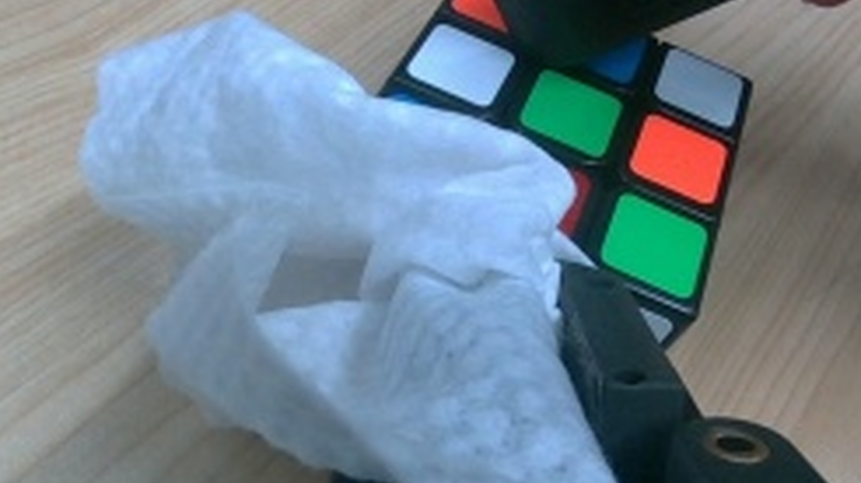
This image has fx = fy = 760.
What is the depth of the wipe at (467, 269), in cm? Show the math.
Real size ≈ 4.2 cm
Edge pixels: (311, 463), (556, 161)
Apparent size = √((556 − 311)² + (463 − 161)²) = 389 px
Distance from the camera = focal length × real size ÷ apparent size = 760 × 4.2 ÷ 389 = 8.2 cm
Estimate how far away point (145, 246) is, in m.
0.155
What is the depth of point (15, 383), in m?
0.137
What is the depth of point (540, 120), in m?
0.118
